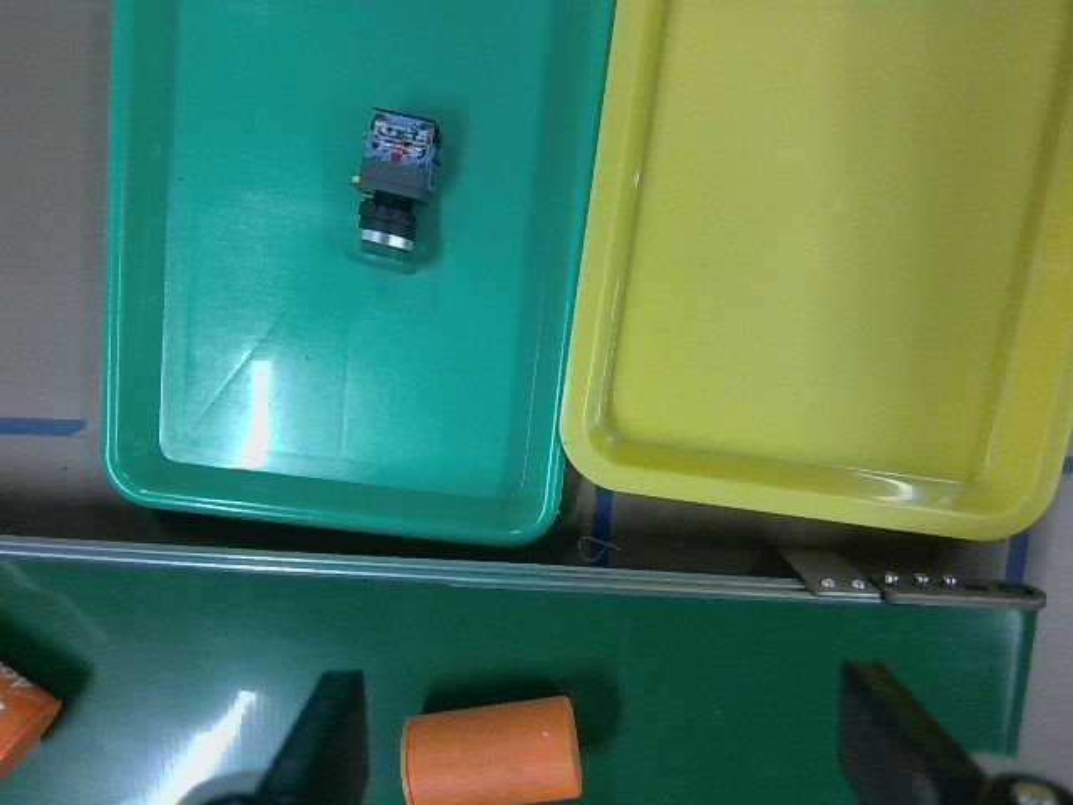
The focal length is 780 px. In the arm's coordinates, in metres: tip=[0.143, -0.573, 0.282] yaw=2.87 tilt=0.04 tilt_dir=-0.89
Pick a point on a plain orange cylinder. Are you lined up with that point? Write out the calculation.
Plain orange cylinder: pixel (493, 748)
Where the gripper would land: (580, 473)
Offset right in the picture ≈ -0.044 m
Offset up in the picture ≈ -0.120 m
Picture right, in the arm's axes = (cos(yaw), sin(yaw)) = (cos(2.87), sin(2.87)) = (-0.963, 0.268)
Picture up, in the arm's axes = (-sin(yaw), cos(yaw)) = (-0.268, -0.963)
Move = offset right · picture right + offset up · picture up = -0.044 · (-0.963, 0.268) + (-0.120) · (-0.268, -0.963) = (0.075, 0.104) m
Target = tip + move = (0.143, -0.573) + (0.075, 0.104) = (0.218, -0.469) m
Length of the move = √(0.075² + 0.104²) = 0.128 m
Lined up (within 0.02 m)? 0.128 ≥ 0.02, so no
